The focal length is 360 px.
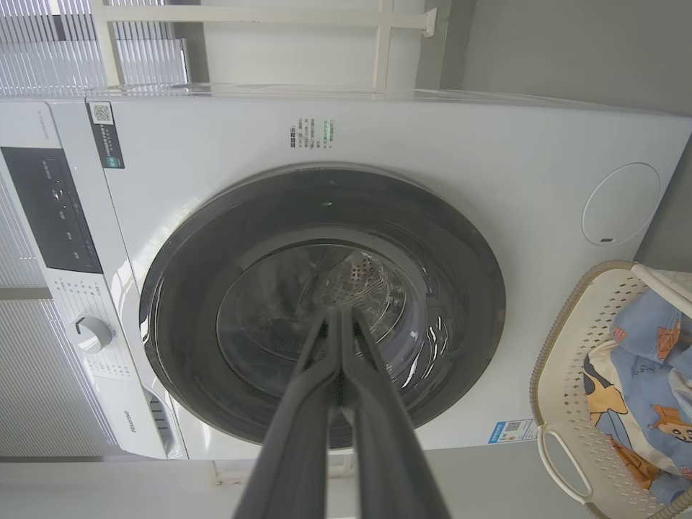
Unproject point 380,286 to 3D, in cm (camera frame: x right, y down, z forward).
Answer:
(4.7, 3.9, 50.6)

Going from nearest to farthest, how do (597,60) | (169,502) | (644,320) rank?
(644,320)
(597,60)
(169,502)

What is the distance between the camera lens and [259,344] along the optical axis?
525mm

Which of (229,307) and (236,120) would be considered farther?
(229,307)

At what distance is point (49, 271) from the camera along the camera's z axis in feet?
1.352

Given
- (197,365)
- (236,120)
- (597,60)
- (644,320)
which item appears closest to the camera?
(236,120)

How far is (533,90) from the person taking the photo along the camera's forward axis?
0.717m

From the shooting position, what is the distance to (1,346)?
123.4 cm

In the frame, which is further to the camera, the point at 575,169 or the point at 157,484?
the point at 157,484

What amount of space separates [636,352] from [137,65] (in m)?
1.293

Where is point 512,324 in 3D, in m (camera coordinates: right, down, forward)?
(0.236, 0.094, 0.517)

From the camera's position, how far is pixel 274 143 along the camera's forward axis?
0.361 metres

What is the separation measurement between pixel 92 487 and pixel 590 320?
2031 mm

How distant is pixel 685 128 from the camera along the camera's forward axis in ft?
1.354

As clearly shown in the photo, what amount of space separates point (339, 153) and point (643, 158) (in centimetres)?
35.8

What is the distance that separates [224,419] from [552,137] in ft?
1.841

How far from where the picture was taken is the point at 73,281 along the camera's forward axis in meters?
0.416

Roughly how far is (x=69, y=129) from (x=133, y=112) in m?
0.070

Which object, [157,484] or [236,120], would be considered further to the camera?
[157,484]

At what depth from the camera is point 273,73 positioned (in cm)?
105.4

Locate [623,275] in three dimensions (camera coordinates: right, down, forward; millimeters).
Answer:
(317, 19, 414)

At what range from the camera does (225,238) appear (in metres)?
0.369

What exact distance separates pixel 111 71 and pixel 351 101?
88.9cm
